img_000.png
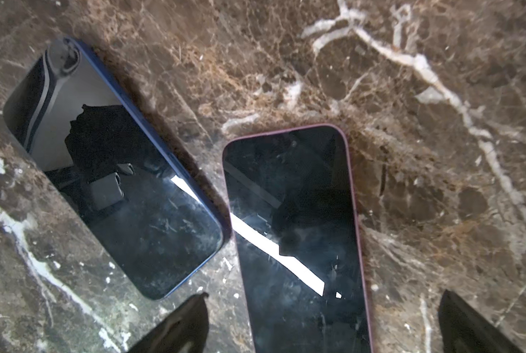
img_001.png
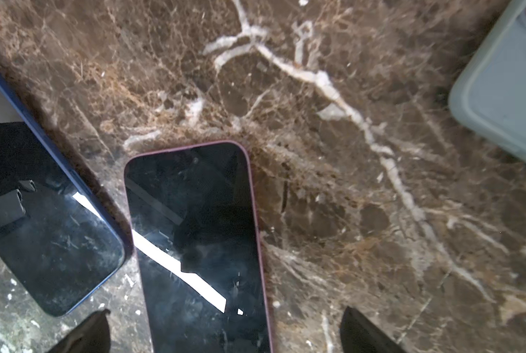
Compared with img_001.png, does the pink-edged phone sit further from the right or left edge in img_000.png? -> left
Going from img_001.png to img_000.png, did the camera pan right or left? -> left
